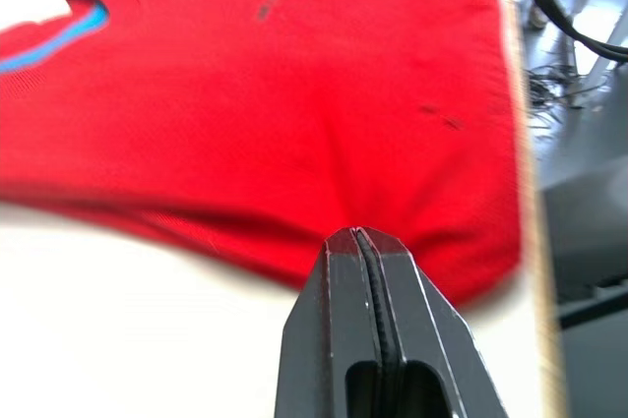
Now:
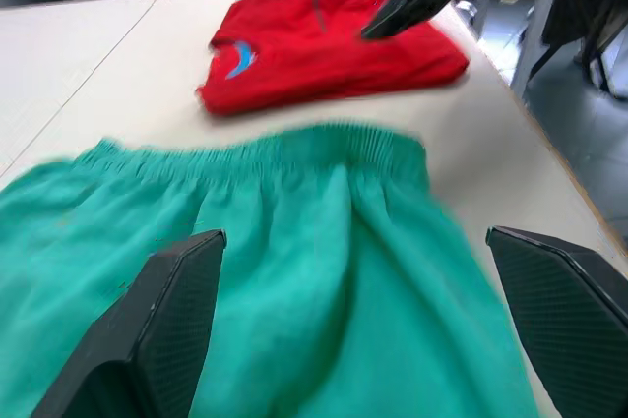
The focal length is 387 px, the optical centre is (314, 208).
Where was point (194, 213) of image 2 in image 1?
out of view
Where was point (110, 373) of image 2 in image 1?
on the gripper
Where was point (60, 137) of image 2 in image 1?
out of view
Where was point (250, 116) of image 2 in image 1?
out of view
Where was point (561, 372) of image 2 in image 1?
on the gripper
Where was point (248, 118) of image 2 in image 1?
out of view
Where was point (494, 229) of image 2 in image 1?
on the gripper
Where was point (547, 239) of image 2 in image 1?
on the gripper
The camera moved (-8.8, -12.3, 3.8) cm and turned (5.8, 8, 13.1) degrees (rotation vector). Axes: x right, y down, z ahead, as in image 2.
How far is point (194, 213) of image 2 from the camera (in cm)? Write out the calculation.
Match in image 1: out of view, so can't triangulate
Estimated depth ≈ 23.1 cm
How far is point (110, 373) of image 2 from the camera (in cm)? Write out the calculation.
Match in image 1: it moves with the camera, so can't triangulate
Estimated depth ≈ 5.5 cm
